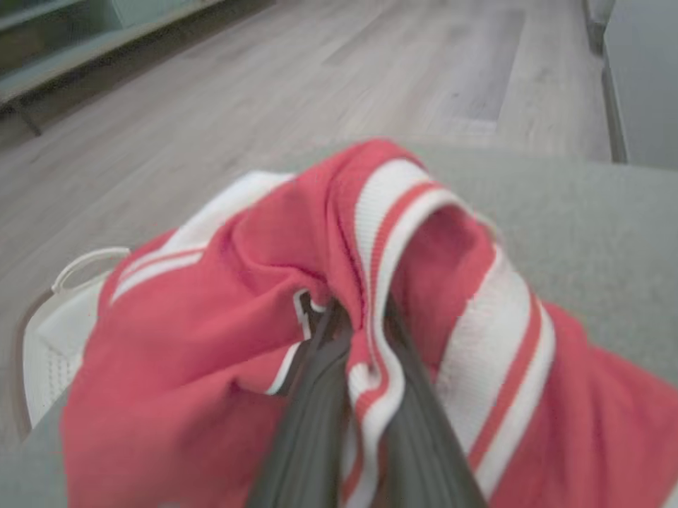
<question>Work out whether the spot at column 470, row 76 or the spot at column 561, row 229 is the more distant one.</question>
<answer>the spot at column 470, row 76</answer>
<question>Work out whether the spot at column 1, row 183 or the spot at column 591, row 293 is the more distant one.</question>
<answer>the spot at column 1, row 183</answer>
<question>Work out whether the spot at column 12, row 320 or the spot at column 82, row 71 is the more distant one.</question>
<answer>the spot at column 82, row 71</answer>
<question>From the spot at column 591, row 293, how far is the spot at column 561, row 229?</question>
<answer>1.8 inches</answer>
<question>What is the distance between the camera and the spot at column 6, row 243?</question>
<answer>34.0 inches</answer>
